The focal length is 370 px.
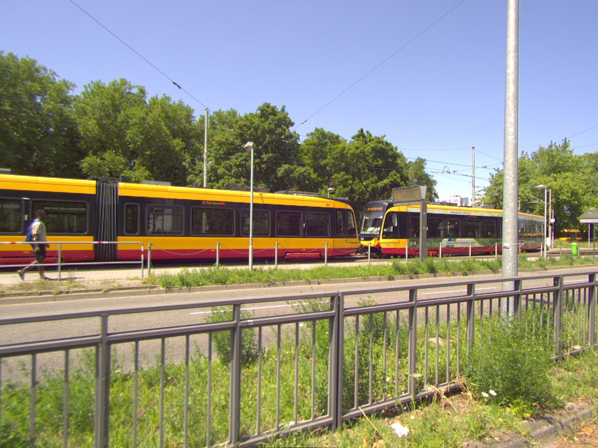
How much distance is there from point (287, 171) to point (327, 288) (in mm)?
31073

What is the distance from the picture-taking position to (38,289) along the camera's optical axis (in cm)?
841

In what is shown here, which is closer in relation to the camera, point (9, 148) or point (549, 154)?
point (9, 148)

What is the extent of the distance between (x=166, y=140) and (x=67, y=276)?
155 feet

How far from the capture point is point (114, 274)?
10479mm

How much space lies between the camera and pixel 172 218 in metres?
18.1

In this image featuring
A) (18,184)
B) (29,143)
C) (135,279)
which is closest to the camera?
(135,279)

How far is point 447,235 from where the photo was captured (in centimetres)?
2430

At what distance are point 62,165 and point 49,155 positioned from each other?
8.79 meters

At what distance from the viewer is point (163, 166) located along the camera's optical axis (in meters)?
55.4

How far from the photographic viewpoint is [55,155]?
157ft

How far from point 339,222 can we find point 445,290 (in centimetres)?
1065

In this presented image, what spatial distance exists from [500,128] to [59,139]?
55.6 meters

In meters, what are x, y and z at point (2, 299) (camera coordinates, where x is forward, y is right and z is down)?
(7.94, -6.39, 1.57)

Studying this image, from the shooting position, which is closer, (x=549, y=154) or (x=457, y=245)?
(x=457, y=245)

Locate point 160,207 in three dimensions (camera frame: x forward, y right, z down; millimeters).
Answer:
(17968, -6772, -756)

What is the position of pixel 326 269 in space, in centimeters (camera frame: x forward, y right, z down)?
(1243, 95, 147)

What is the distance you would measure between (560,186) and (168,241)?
255ft

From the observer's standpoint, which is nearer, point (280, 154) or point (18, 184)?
point (18, 184)

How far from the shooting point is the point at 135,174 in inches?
1934

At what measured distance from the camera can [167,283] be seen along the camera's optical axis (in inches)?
381

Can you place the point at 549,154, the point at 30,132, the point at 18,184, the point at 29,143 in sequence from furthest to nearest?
1. the point at 549,154
2. the point at 30,132
3. the point at 29,143
4. the point at 18,184

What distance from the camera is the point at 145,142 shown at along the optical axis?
52.4 m
